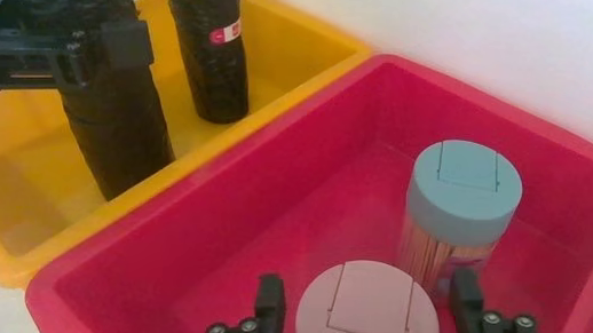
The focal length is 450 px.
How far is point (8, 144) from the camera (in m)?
0.302
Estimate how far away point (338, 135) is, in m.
0.284
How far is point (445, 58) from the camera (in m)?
0.290
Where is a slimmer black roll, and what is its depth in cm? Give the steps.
Pixel: (210, 16)
Opposite edges: (174, 21), (240, 5)
Apparent span = √((240 − 174)² + (21 − 5)²) = 68 px
Real span ≈ 4.2 cm
Distance = focal length × real span / apparent span = 450 × 4.2 / 68 = 27.8 cm
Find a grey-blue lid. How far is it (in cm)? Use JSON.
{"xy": [466, 193], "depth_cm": 19.3}
